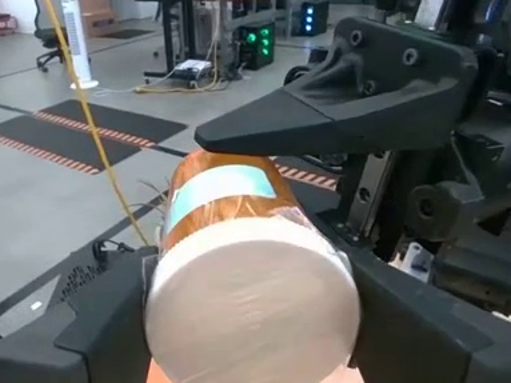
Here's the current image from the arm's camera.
1. What is the distance that the fingertips are from the white cap?
approximately 23 millimeters
